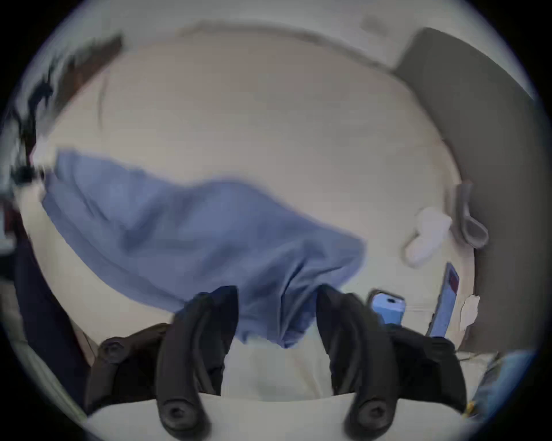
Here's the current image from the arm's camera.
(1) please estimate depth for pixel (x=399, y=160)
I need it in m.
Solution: Roughly 0.249m
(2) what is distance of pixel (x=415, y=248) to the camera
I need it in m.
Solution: Roughly 0.191m
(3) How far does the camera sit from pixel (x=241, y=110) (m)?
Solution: Roughly 0.229m
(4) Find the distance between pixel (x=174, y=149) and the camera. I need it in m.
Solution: Roughly 0.196m
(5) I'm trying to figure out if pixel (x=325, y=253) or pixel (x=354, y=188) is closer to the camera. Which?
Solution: Pixel (x=325, y=253)
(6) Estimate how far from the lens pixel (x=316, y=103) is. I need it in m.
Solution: Roughly 0.257m
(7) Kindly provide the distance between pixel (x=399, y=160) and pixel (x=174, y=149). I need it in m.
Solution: Roughly 0.398m
